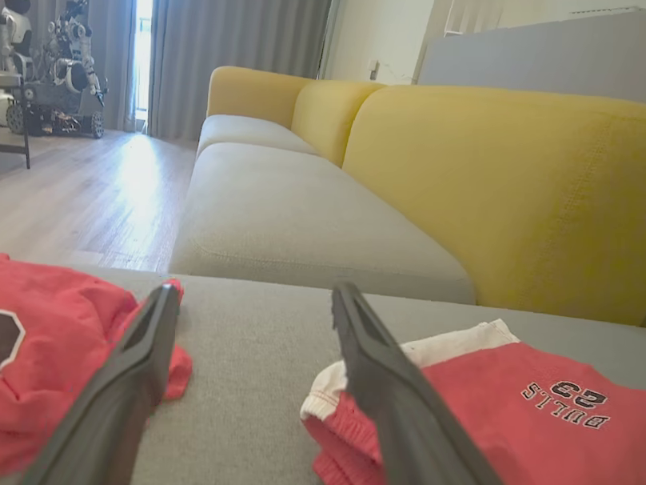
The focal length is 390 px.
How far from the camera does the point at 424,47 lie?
1896 mm

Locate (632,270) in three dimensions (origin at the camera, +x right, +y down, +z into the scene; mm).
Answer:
(538, 51, 768)

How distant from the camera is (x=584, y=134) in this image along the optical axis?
0.704 m

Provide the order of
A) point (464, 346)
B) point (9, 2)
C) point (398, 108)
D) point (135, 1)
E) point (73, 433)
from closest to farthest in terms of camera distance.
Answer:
point (73, 433), point (464, 346), point (398, 108), point (9, 2), point (135, 1)

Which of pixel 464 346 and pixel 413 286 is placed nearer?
pixel 464 346

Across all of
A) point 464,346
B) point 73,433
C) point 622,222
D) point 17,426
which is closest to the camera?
point 73,433

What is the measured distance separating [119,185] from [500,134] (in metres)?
1.751

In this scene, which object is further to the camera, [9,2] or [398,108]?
[9,2]

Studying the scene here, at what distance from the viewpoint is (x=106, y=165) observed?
2205 millimetres

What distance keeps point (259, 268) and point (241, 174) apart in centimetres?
49.0

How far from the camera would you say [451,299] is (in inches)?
30.19

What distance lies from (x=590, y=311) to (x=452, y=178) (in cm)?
38.6

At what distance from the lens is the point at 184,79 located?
3391 millimetres

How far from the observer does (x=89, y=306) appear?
267 mm

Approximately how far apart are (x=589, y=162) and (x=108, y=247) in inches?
50.95

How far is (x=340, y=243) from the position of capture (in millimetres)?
735

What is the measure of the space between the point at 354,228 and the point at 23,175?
1816 millimetres

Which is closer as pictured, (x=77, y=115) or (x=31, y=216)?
(x=31, y=216)

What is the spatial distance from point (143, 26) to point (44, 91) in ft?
3.448

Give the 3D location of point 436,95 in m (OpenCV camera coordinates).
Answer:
(0.313, -0.414, 1.192)

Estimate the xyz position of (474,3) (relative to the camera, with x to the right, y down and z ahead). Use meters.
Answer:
(0.637, -1.018, 1.820)

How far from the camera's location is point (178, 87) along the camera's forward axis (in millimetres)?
3400

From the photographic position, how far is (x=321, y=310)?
1.454ft
